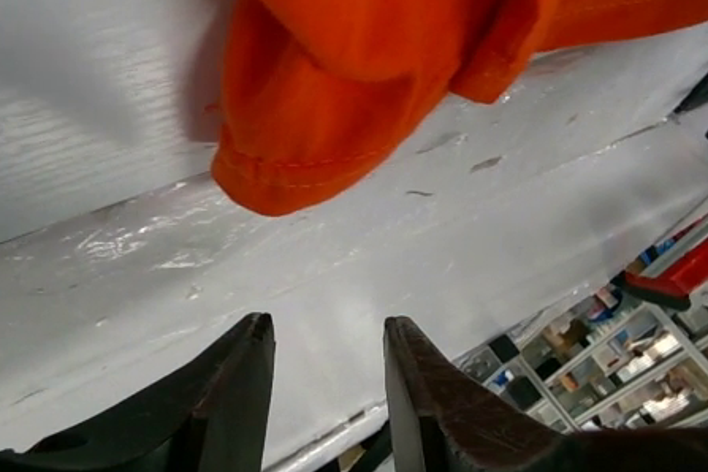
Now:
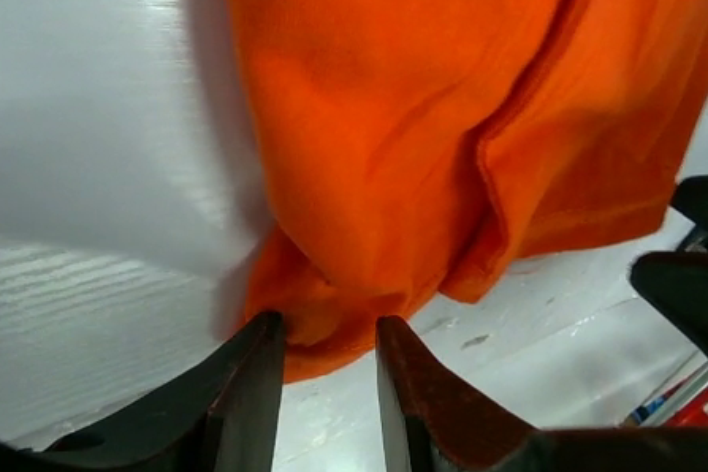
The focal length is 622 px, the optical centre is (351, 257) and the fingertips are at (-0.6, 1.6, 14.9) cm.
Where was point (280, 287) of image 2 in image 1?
[259, 83]
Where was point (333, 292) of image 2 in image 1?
[323, 80]
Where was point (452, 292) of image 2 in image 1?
[465, 89]
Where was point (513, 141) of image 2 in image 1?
out of view
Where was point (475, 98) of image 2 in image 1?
out of view
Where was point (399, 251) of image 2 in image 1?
[403, 23]
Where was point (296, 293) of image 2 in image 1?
[279, 87]
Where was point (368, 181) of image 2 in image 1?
out of view
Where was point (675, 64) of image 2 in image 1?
out of view
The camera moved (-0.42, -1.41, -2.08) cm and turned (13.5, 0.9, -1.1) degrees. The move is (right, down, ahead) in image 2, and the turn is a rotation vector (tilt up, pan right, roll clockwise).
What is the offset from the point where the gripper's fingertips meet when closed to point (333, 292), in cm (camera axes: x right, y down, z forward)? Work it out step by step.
In image 1: (323, 80)
Lens distortion: small
Without the rotation = (323, 80) rotated by (-13.5, -0.9, 1.1) degrees = (316, 230)
Shift in y = 230 - 292 = -62 px
Pixels from centre = 230 - 257 = -27 px
Depth = (focal length · move down - pixels from centre · move ahead) / shift = (622 · (-1.41) - (-27) · (-2.08)) / (-62) = (-877.02 - 56.16) / (-62) = -933.18 / (-62) = 15.1 cm
Right of the camera = (x - centre x) · depth / focal length = (333 - 351) · 15.1 / 622 = -0.4 cm
Down from the camera = (y - centre y) · depth / focal length = (292 - 257) · 15.1 / 622 = 0.8 cm
Offset = (right, down, depth) - fingertips = (-0.4, 0.8, 15.1) - (-0.6, 1.6, 14.9) = (0.2, -0.8, 0.2) cm
If I closed now, would that point be between the fingertips? maybe
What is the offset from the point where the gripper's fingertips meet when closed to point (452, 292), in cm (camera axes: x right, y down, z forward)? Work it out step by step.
In image 1: (465, 89)
Lens distortion: small
Without the rotation = (465, 89) rotated by (-13.5, -0.9, 1.1) degrees = (453, 242)
Shift in y = 242 - 292 = -50 px
Pixels from centre = 242 - 257 = -15 px
Depth = (focal length · move down - pixels from centre · move ahead) / shift = (622 · (-1.41) - (-15) · (-2.08)) / (-50) = (-877.02 - 31.2) / (-50) = -908.22 / (-50) = 18.2 cm
Right of the camera = (x - centre x) · depth / focal length = (452 - 351) · 18.2 / 622 = 3.0 cm
Down from the camera = (y - centre y) · depth / focal length = (292 - 257) · 18.2 / 622 = 1.0 cm
Offset = (right, down, depth) - fingertips = (3.0, 1.0, 18.2) - (-0.6, 1.6, 14.9) = (3.6, -0.6, 3.3) cm
If I closed now, would that point be between the fingertips? no
